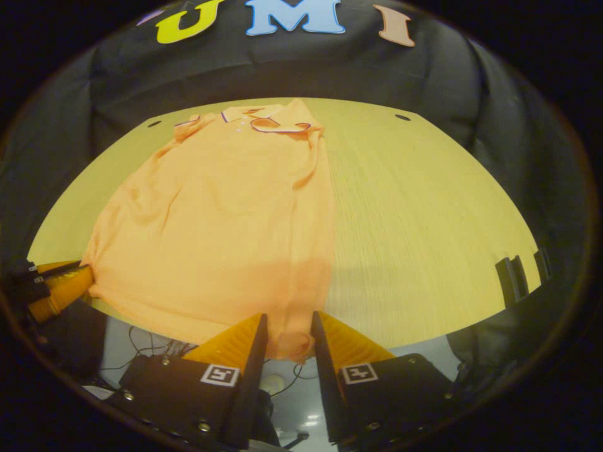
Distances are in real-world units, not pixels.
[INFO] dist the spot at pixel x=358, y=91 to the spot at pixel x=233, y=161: 624 mm
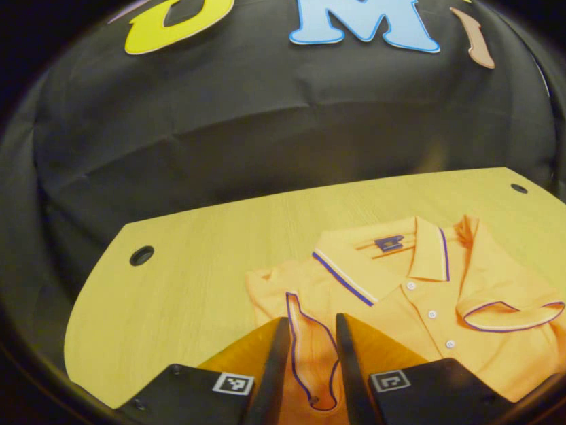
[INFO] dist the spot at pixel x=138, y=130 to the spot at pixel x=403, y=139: 628 mm
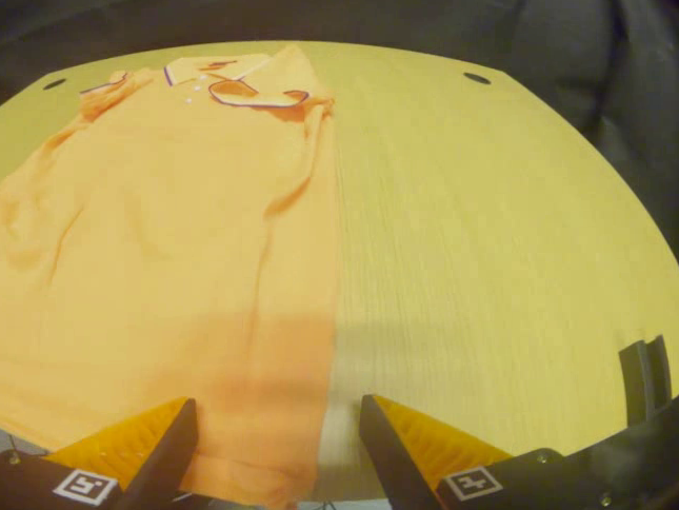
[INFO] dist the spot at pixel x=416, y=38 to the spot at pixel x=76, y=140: 685 mm
